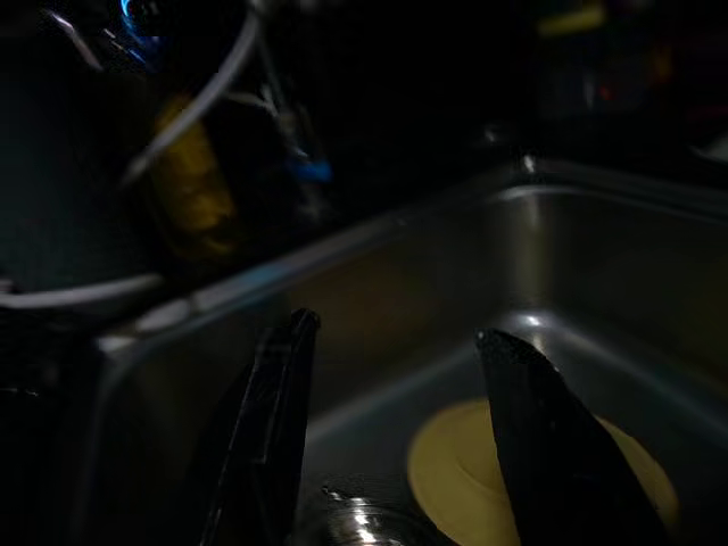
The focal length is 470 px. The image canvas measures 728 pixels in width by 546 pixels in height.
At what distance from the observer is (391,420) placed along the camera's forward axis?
49.7cm

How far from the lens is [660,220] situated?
0.39 metres

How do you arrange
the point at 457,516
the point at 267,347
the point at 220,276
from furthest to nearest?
the point at 220,276
the point at 457,516
the point at 267,347

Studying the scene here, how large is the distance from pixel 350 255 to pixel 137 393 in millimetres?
228

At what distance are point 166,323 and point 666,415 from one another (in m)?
0.47

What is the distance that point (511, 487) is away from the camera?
8.2 centimetres

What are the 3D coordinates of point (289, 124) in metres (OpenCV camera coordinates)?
(-0.075, -0.142, 0.451)

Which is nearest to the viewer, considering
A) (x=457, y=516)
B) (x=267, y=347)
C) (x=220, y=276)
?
(x=267, y=347)

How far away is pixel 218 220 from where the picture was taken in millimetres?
485

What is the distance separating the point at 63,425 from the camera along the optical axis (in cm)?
31.7

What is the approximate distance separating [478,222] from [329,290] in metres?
0.18

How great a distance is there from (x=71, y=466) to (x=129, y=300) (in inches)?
6.08

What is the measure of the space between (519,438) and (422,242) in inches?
16.13

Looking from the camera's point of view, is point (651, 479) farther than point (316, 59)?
No

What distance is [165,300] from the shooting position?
17.03 inches

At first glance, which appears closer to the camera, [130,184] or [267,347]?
[267,347]

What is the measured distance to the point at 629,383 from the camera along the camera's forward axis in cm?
45.9

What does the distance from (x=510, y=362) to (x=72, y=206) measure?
395 mm

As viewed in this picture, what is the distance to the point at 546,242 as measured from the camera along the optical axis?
50.0cm

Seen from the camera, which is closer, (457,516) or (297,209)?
(457,516)

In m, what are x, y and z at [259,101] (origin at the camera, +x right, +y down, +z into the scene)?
(-0.105, -0.166, 0.455)

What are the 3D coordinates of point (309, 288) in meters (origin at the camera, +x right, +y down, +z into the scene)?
(-0.056, 0.019, 0.457)

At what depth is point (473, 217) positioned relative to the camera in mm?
497
